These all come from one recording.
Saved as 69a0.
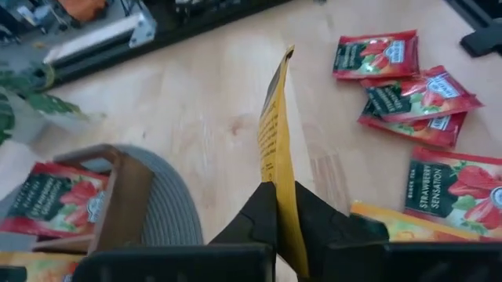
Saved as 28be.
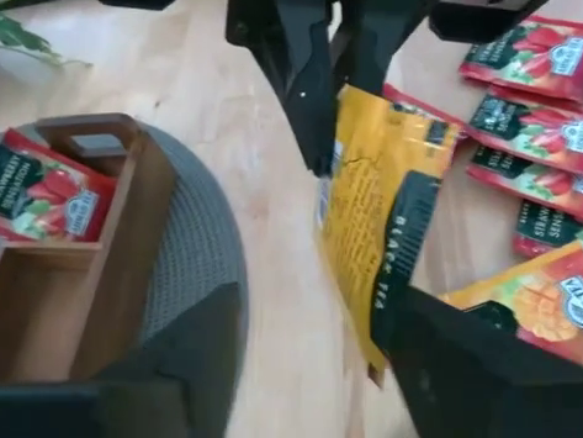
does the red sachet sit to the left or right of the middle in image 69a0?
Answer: right
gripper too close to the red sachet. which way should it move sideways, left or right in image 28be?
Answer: right
